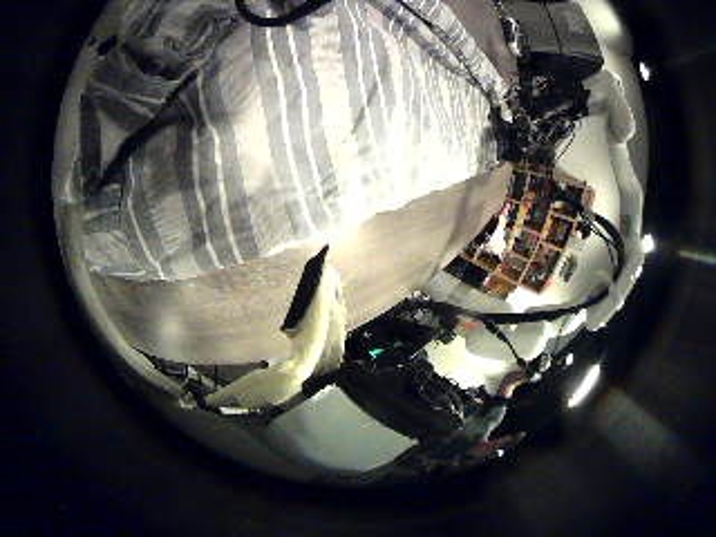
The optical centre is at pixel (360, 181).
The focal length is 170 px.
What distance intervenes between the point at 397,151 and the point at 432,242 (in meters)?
0.226

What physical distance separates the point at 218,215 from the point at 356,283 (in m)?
0.192

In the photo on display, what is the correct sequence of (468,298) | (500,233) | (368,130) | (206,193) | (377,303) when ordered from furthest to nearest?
(500,233)
(468,298)
(377,303)
(368,130)
(206,193)

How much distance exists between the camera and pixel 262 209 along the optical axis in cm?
8.2

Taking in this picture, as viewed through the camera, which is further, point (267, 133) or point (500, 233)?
point (500, 233)

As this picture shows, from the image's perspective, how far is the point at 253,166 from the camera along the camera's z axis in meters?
0.077

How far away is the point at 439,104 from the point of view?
178 mm

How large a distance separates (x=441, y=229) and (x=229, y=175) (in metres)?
0.329

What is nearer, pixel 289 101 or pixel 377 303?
pixel 289 101

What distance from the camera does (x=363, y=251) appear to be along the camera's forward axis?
194 mm

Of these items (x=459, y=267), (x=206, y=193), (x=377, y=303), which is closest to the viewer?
(x=206, y=193)

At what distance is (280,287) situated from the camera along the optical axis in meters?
0.143

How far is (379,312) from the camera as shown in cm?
25.9

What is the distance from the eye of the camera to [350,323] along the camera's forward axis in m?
0.222

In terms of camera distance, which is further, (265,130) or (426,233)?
(426,233)

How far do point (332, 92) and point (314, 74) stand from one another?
0.016 meters

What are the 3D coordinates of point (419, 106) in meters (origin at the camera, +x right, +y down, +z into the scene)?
(0.058, -0.074, 0.154)

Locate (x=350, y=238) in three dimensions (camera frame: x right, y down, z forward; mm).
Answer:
(-11, 62, 177)

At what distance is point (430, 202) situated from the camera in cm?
24.9

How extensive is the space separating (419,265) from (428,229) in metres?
0.078

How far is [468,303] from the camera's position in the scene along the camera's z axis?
336 millimetres

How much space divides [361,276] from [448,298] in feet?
1.187

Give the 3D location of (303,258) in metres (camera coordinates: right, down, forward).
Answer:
(-0.056, 0.075, 0.150)
